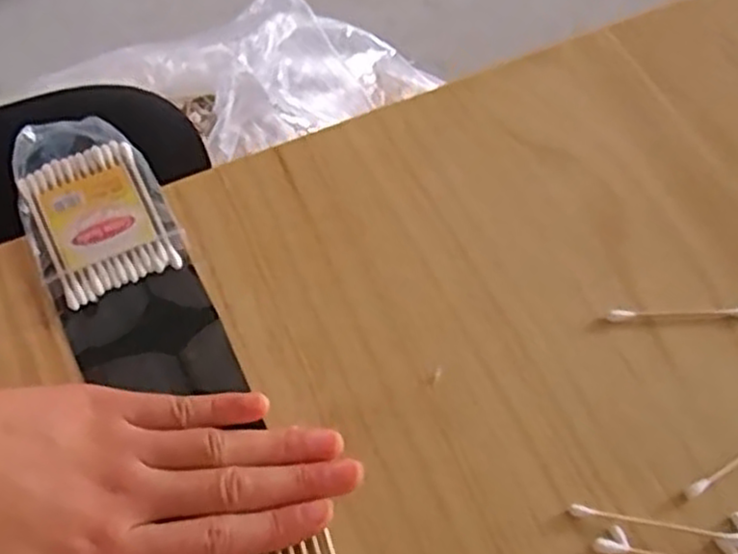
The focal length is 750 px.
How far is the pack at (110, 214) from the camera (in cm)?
34.1
